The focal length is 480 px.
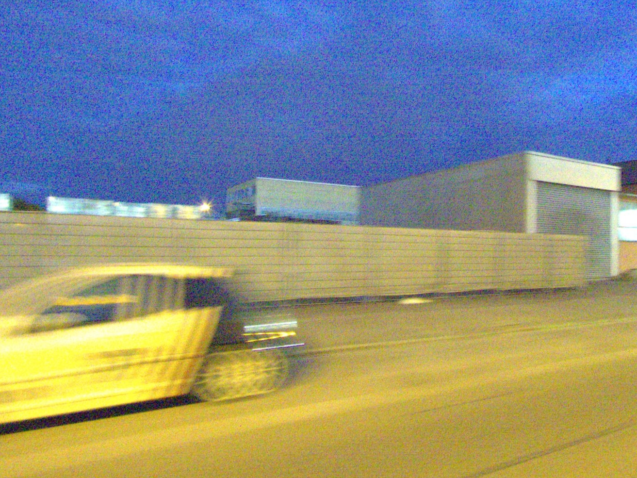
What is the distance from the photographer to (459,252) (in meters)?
14.7

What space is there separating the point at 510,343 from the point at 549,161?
1553 centimetres

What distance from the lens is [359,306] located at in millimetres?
12783

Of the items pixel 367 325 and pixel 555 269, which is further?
pixel 555 269

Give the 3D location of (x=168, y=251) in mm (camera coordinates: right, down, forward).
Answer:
(-3289, 275, 10956)

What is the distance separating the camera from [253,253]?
11.8 metres

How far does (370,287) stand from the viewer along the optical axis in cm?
1327

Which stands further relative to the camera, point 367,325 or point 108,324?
point 367,325

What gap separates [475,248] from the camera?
49.3 ft

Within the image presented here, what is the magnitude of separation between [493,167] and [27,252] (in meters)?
18.9

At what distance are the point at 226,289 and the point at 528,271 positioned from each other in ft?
45.3

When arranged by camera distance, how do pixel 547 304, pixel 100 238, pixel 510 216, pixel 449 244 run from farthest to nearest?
pixel 510 216, pixel 449 244, pixel 547 304, pixel 100 238

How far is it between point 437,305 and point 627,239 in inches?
847

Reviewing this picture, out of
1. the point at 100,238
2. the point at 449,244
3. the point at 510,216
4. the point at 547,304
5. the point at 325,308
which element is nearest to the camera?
the point at 100,238

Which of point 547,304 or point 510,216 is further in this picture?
point 510,216

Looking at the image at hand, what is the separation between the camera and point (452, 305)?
511 inches

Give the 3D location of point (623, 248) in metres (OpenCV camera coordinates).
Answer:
(15.97, 0.47, 23.52)

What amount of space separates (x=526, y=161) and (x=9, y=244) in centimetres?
1870

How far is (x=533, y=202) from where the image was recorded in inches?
807

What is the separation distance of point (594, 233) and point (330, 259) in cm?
1642

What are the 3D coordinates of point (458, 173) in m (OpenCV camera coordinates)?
(7.33, -3.26, 24.37)

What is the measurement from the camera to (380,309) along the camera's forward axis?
12138mm

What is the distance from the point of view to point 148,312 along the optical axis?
4.72 m
